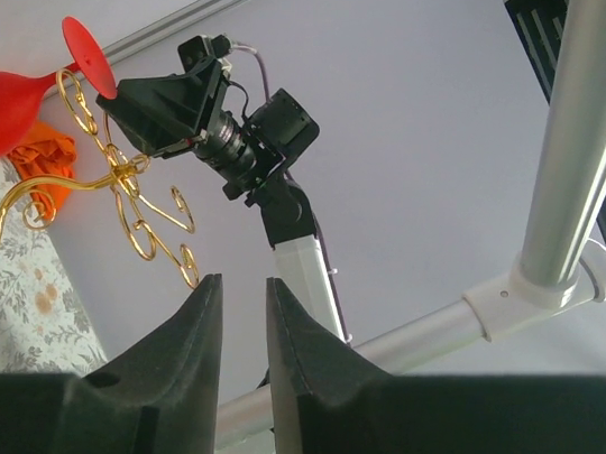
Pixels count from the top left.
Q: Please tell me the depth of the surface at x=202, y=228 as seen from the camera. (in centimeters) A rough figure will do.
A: 95 cm.
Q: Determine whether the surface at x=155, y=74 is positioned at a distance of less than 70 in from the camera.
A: Yes.
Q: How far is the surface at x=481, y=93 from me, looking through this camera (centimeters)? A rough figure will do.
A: 93 cm.
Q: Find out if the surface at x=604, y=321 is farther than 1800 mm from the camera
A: No.
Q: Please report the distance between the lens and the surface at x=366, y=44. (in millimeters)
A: 923 mm.
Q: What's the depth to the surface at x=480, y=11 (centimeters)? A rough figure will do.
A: 92 cm.
